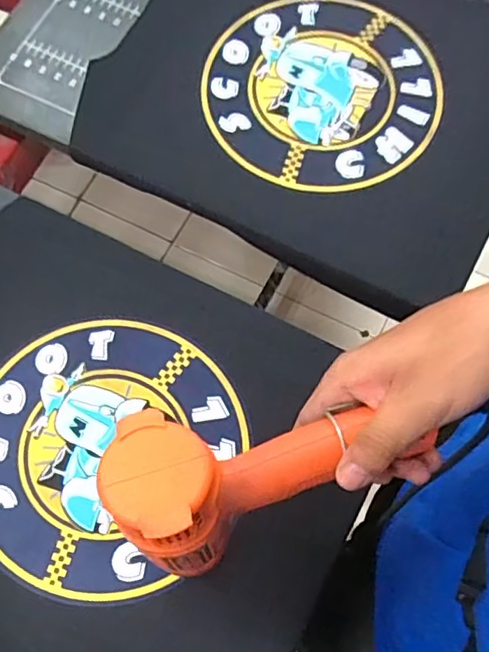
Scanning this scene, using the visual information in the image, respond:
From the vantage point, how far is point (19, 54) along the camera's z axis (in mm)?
704

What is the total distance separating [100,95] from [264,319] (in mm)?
343

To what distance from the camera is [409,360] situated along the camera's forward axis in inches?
11.62

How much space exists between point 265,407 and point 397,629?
226mm

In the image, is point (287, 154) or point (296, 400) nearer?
point (296, 400)

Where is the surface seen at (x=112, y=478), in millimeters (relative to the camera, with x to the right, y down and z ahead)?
(-67, 78, 268)

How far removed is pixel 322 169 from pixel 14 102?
35.3 cm

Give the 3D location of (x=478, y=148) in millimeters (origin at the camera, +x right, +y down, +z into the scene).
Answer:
(258, -186, 734)

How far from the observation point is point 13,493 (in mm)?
465

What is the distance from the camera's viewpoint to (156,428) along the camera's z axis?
0.922 feet

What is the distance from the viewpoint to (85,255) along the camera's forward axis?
57.9cm

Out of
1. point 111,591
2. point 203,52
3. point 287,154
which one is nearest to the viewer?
point 111,591

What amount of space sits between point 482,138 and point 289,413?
0.42 metres

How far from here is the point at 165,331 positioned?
1.835 ft

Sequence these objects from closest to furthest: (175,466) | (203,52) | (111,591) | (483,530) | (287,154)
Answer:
(175,466), (483,530), (111,591), (287,154), (203,52)

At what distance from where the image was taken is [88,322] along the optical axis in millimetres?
555

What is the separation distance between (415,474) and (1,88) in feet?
2.06

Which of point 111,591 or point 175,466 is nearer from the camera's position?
point 175,466

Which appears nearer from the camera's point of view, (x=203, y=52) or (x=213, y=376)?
(x=213, y=376)

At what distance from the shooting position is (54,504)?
46.7cm

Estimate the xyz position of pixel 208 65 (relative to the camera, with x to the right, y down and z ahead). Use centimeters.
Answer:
(-4.9, -28.7, 72.6)

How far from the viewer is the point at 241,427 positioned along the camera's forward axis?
0.52 meters

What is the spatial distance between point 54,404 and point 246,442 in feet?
0.61
